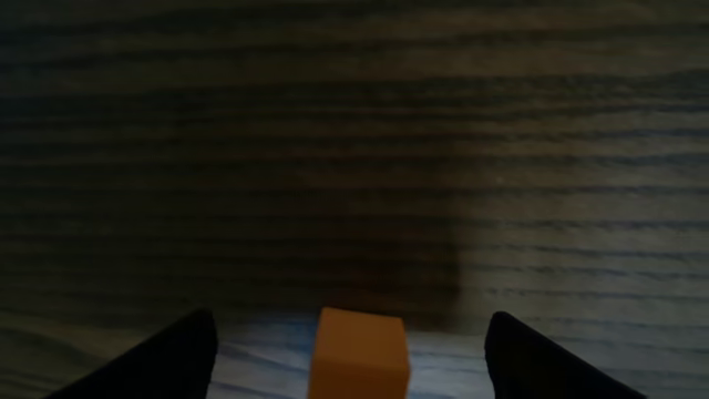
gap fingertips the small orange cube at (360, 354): 0.007 m.
